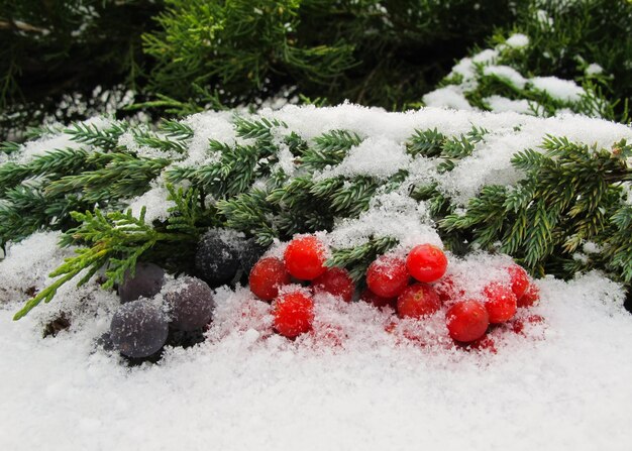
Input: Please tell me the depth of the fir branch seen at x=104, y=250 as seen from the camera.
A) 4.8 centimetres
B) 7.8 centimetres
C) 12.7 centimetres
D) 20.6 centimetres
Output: D
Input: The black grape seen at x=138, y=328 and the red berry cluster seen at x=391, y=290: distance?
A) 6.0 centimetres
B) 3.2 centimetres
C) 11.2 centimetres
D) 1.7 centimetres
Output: A
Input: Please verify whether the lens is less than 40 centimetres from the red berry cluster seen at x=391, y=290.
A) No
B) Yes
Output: B
